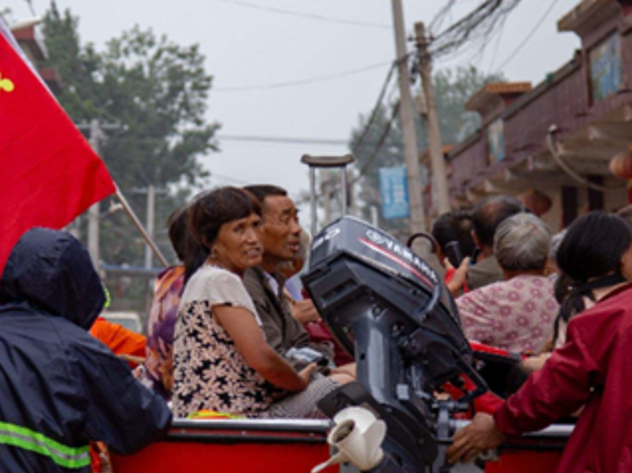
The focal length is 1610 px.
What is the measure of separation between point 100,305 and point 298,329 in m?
1.64

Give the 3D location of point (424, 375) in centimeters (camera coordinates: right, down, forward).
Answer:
(41, 52, 603)

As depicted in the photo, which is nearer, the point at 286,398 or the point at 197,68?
the point at 286,398

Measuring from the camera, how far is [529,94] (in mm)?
29028

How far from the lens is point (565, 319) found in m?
6.35

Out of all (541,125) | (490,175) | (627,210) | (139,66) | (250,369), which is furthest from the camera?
(139,66)

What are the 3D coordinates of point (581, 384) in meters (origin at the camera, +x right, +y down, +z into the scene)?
(0.93, 0.52, 5.67)

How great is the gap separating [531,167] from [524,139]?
0.55 metres

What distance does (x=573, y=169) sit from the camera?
96.9ft

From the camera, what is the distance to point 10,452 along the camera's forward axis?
5.47 meters

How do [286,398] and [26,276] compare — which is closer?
[26,276]

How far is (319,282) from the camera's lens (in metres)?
6.01

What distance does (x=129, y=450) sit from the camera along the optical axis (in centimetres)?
589

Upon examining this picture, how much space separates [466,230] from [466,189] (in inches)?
1113

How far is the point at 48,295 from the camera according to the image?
5530 mm

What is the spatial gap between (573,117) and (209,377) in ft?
63.4

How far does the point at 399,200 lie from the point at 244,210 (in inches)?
1674

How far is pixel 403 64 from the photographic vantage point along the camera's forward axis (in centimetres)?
2848

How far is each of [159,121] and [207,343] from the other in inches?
2566

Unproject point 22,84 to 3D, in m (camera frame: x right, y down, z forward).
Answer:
(-1.72, -0.89, 9.38)

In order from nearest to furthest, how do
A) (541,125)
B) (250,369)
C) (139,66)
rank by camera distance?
(250,369) → (541,125) → (139,66)

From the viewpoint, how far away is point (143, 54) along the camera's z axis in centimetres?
7218

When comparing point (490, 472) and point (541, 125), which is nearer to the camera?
point (490, 472)
